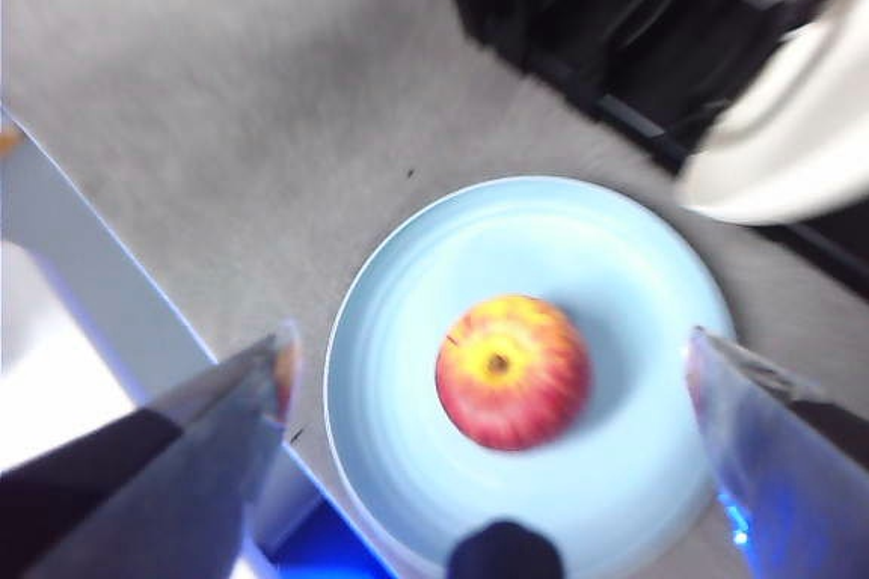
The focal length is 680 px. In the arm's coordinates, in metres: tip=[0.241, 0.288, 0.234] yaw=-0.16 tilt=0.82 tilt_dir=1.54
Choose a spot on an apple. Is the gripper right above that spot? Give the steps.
Apple: pixel (510, 371)
Going straight down, the gripper lands at: (546, 446)
Offset right in the image ≈ -0.013 m
Offset up in the image ≈ 0.026 m
Image right, in the arm's axes = (cos(yaw), sin(yaw)) = (cos(-0.16), sin(-0.16)) = (0.987, -0.159)
Image up, in the arm's axes = (-sin(yaw), cos(yaw)) = (0.159, 0.987)
Move = offset right × image right + offset up × image up = -0.013 × (0.987, -0.159) + 0.026 × (0.159, 0.987) = (-0.009, 0.028) m
New position = tip + move = (0.241, 0.288) + (-0.009, 0.028) = (0.232, 0.316) m
Distance to move = √((-0.009)² + 0.028²) = 0.029 m
Lined up (within 0.02 m)? 0.029 ≥ 0.02, so no
